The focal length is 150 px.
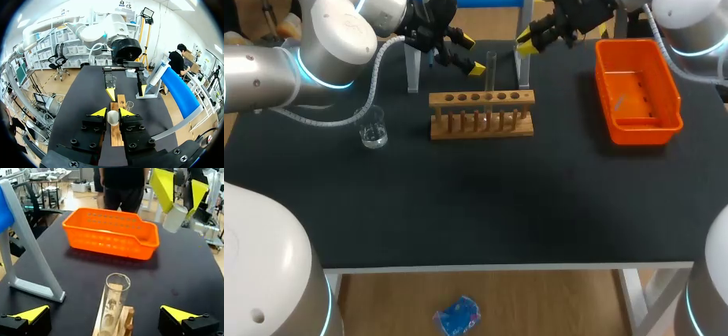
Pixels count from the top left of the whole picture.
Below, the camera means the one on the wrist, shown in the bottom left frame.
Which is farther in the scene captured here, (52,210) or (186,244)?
(52,210)

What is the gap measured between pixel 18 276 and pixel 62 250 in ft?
0.562

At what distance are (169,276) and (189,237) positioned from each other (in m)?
0.303

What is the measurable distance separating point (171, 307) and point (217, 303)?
0.156 m

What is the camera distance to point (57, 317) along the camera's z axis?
290 mm

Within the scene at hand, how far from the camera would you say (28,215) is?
1.228 meters

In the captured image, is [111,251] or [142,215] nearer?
[111,251]

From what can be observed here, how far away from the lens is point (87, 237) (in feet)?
1.450

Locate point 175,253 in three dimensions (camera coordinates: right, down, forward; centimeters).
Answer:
(22.6, 0.7, 50.3)

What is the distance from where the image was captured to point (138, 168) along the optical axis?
0.908 m

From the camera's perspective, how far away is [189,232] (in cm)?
65.1

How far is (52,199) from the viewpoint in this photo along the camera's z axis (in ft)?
8.340

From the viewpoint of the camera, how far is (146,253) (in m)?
0.442

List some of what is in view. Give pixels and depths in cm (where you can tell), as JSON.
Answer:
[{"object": "tube", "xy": [115, 293]}, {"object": "stopper", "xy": [174, 218], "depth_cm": 12.9}]

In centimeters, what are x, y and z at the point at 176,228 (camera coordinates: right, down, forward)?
(6.4, -2.3, 13.7)

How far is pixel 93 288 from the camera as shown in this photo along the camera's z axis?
0.366m

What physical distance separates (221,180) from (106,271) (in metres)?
2.405
